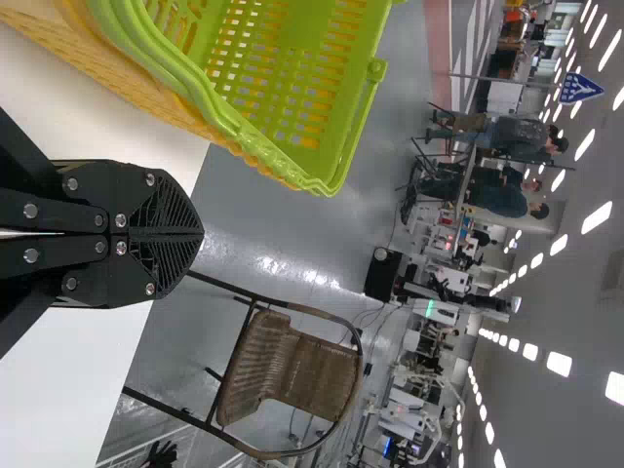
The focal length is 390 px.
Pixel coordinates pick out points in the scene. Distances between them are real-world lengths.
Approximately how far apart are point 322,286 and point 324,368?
4.824 ft

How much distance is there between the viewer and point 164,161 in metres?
0.450

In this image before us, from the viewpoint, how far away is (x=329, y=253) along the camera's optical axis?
3.116 m

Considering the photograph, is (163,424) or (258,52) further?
(163,424)

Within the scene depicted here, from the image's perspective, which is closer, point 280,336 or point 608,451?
point 280,336

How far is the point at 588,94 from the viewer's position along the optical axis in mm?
4986

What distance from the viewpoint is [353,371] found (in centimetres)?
169.1

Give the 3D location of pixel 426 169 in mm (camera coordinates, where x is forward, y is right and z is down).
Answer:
(5223, 1498, -853)

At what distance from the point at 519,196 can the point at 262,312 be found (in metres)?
4.687

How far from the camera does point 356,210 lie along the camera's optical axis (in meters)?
3.491

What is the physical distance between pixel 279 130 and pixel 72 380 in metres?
0.350

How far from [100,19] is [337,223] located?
299.2 cm

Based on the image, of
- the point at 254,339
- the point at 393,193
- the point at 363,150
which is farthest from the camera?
the point at 393,193

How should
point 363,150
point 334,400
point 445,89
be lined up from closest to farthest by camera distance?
1. point 334,400
2. point 363,150
3. point 445,89

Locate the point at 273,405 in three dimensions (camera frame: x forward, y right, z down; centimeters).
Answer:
(300.9, -33.6, 136.7)

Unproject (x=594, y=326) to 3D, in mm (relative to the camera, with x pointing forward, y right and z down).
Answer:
(4669, 3410, 1163)

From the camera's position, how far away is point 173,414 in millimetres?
1365

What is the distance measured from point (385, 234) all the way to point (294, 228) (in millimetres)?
2465

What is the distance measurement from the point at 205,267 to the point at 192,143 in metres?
1.304

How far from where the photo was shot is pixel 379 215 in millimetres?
4260

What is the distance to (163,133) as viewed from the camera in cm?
43.8

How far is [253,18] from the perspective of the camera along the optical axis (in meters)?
0.411

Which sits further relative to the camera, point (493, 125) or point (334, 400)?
point (493, 125)
